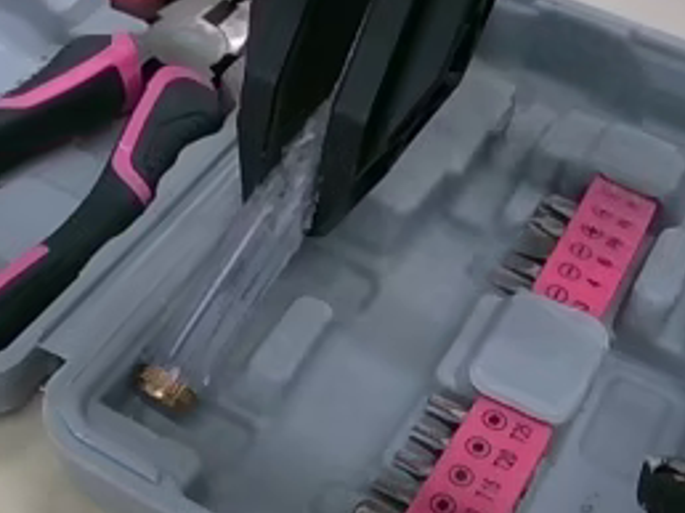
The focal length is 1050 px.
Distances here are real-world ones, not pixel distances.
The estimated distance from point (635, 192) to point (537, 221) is 2.6cm.
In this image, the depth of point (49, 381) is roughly 19.8cm.
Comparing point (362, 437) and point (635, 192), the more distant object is point (635, 192).
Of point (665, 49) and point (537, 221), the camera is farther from point (665, 49).
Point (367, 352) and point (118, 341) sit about 5.3cm from each other.
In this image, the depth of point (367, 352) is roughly 22.6cm.
